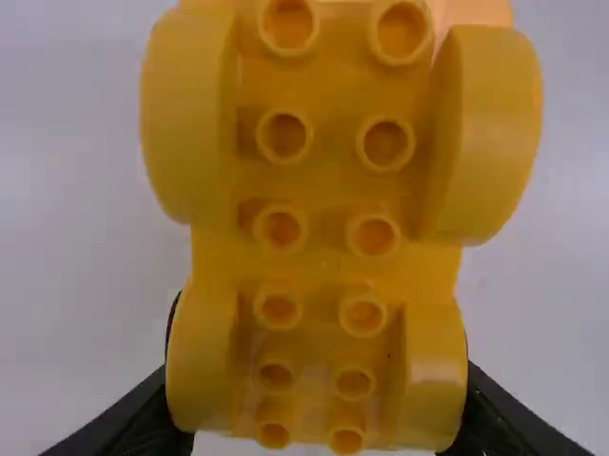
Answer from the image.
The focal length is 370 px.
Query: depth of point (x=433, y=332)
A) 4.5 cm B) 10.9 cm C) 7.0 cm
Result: C
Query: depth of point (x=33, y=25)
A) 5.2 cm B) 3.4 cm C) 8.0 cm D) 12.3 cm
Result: D
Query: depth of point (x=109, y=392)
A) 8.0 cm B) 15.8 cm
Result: B
